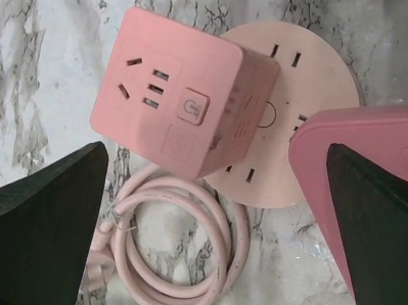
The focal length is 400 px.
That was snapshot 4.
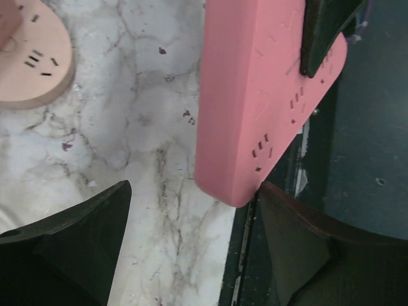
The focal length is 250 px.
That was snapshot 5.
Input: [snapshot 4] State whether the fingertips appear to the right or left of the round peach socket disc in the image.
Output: left
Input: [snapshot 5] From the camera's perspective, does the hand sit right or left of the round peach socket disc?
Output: right
